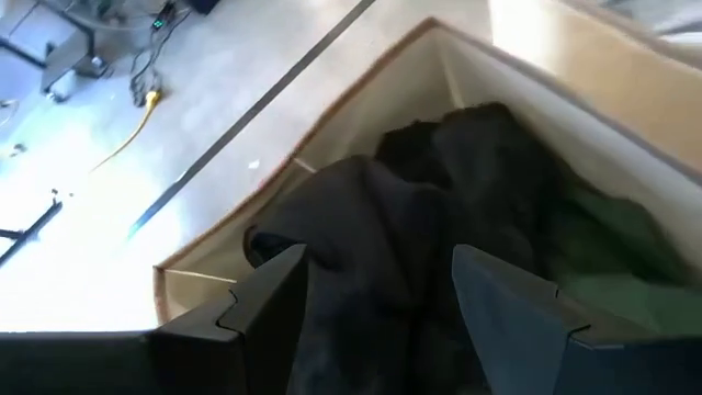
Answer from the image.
Fingertips to the black garment located at <381, 225>: how far, in inches?
3.9 inches

Am I supposed to move up or down in my camera frame to point at the dark green garment located at <618, 268>?
down

On which side, left or right, of the fingers is the dark green garment located at <618, 268>?
right

How much farther forward along the tool axis is the dark green garment located at <618, 268> than the fingertips, in inches?
3.4 inches

